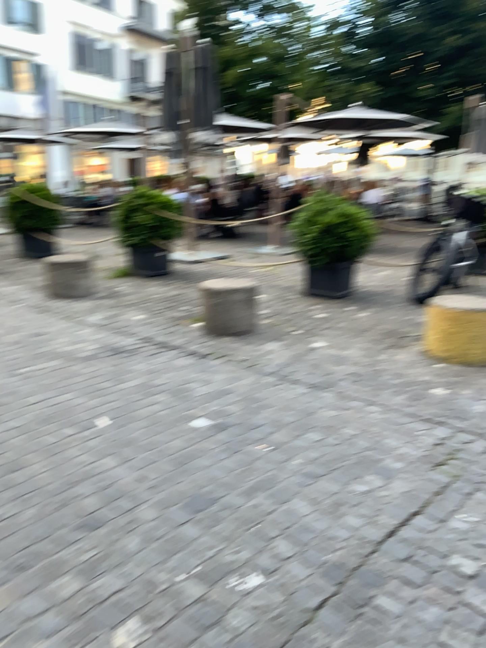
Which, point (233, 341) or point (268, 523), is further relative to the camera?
point (233, 341)

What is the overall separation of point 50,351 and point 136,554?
8.09 ft

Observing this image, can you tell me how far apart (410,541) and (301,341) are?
2.45 metres

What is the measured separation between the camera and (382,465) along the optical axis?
246 cm

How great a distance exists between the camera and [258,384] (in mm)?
3543

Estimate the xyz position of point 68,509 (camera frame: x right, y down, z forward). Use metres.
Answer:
(-0.68, 0.75, 2.12)

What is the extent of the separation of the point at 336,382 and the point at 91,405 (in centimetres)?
157

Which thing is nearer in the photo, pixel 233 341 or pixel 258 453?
pixel 258 453

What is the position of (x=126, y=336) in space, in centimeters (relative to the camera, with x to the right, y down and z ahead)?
(-97, 17, 457)

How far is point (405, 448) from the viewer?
260 centimetres

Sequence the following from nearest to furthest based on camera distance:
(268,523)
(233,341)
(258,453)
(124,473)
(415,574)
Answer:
(415,574) < (268,523) < (124,473) < (258,453) < (233,341)

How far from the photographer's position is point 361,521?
2055mm

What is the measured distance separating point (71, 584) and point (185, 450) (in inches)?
36.5

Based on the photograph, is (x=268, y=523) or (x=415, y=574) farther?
(x=268, y=523)

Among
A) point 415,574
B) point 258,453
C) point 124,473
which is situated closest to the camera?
point 415,574

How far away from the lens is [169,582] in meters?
1.73

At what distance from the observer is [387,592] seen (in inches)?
66.7

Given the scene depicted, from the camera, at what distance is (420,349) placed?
409 cm

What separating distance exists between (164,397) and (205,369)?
23.3 inches

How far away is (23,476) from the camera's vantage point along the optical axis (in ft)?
7.77

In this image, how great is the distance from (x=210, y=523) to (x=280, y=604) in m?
0.47

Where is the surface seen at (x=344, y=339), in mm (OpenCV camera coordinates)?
(815, 178, 4309)

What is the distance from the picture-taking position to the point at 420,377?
3.57m
